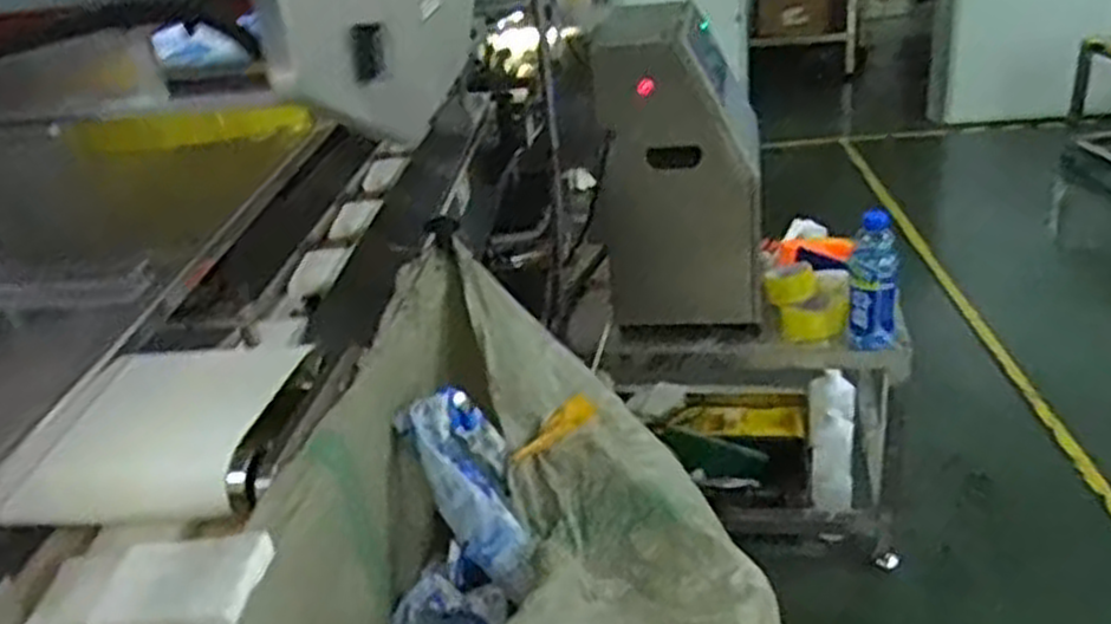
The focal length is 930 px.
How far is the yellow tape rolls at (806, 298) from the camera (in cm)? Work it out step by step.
Endpoints: (765, 297), (849, 297)
True span ~ 15.6 cm
Span in the image = 849 - 765 = 84 px
Distance from the camera = focal length * true span / span in the image = 930 * 15.6 / 84 = 172.7 cm
